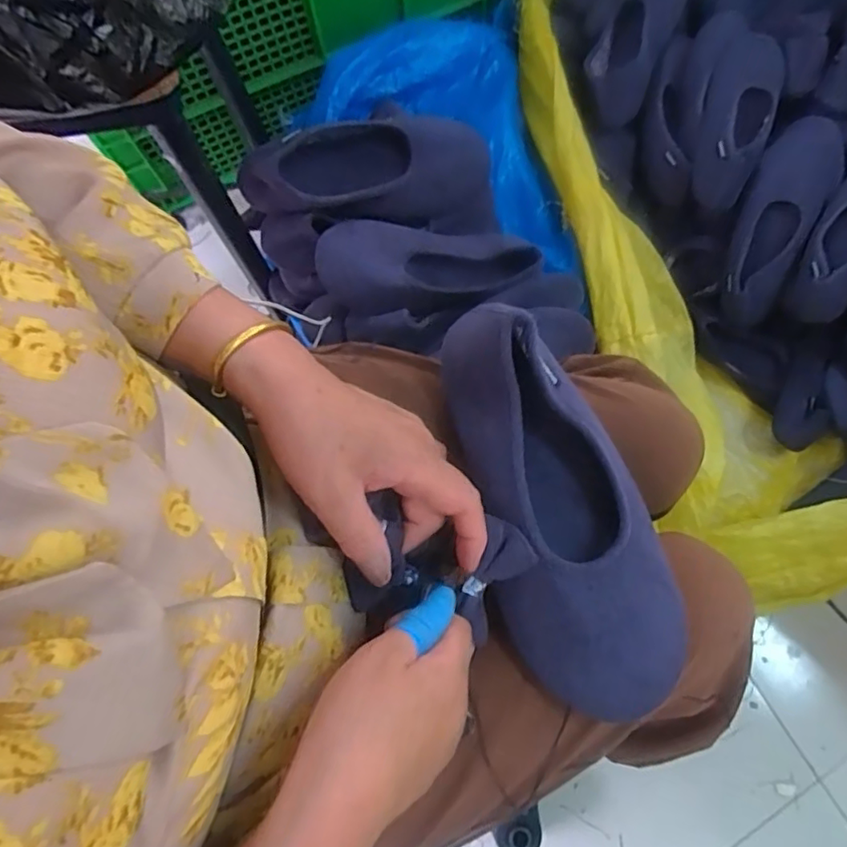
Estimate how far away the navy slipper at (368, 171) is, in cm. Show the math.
Edge pixels: (240, 164), (490, 188)
True span parallel to the image plane ≈ 26.3 cm
Span in the image = √((490 - 240)² + (188 - 164)²) = 251 px
Focal length ≈ 600 px
Distance = focal length × true span / span in the image = 600 × 26.3 / 251 = 62.9 cm
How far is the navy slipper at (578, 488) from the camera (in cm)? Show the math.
Edge pixels: (476, 306), (634, 718)
True span parallel to the image plane ≈ 26.0 cm
Span in the image = √((634 - 476)² + (718 - 306)²) = 441 px
Distance = focal length × true span / span in the image = 600 × 26.0 / 441 = 35.4 cm
